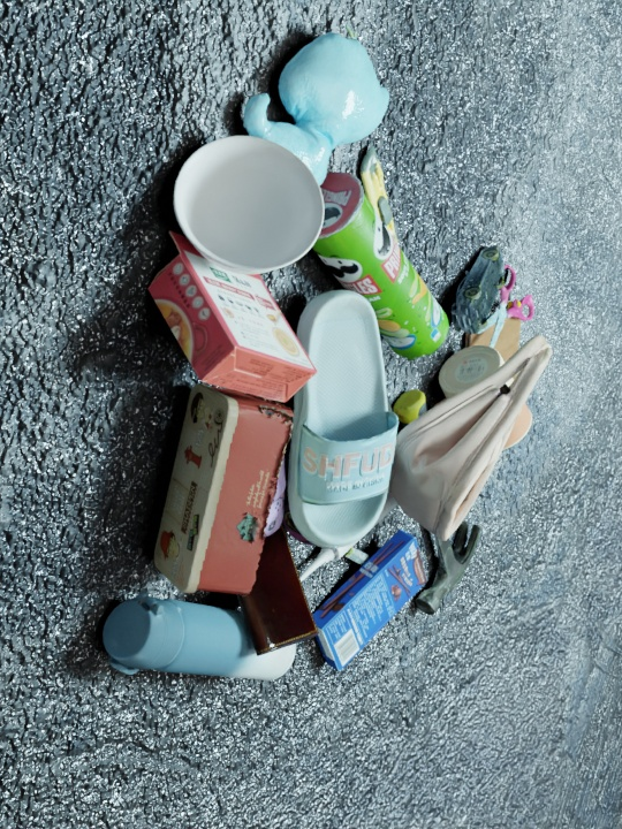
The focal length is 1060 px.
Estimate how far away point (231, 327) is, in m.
0.841
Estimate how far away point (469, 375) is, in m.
1.220
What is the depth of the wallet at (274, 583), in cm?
101.3
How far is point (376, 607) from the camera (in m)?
1.199
